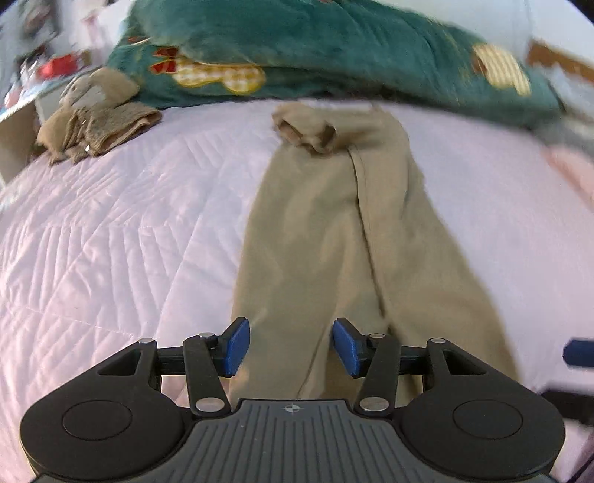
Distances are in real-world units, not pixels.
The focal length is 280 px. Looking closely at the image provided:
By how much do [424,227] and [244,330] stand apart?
0.21 metres

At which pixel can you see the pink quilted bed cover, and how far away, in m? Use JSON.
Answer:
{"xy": [111, 230], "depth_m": 0.259}

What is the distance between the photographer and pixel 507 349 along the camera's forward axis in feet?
0.46

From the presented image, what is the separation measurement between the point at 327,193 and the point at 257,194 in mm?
73

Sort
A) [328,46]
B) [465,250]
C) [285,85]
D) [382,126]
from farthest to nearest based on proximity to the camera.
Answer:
1. [285,85]
2. [328,46]
3. [382,126]
4. [465,250]

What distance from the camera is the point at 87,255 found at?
0.23 meters

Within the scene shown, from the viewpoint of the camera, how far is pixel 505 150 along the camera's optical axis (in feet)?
1.61

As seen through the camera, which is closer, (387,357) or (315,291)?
(387,357)

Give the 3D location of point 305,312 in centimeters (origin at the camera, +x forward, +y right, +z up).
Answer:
(17.7, 0.9, -3.9)

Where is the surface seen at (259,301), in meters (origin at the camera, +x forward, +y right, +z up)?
(0.183, -0.022, -0.032)

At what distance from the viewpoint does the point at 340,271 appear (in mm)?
215

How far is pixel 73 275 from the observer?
0.683ft

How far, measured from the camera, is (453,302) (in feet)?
0.57

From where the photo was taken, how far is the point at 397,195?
0.892 feet

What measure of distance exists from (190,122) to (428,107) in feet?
2.04

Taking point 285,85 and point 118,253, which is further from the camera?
point 285,85

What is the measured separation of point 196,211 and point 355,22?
0.58 m

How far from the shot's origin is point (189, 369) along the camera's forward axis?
74mm
